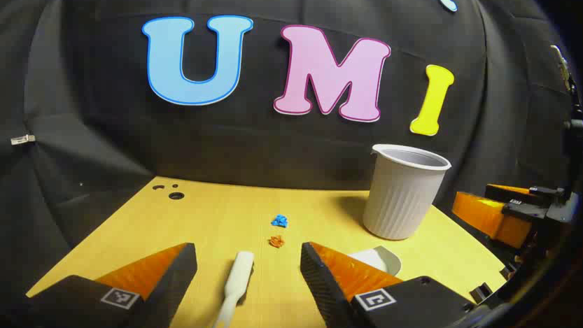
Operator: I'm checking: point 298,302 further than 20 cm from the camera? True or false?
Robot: True
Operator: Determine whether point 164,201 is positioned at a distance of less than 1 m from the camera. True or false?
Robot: True
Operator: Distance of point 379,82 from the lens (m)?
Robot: 0.64
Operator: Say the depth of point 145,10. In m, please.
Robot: 0.41
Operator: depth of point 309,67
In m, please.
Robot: 0.60
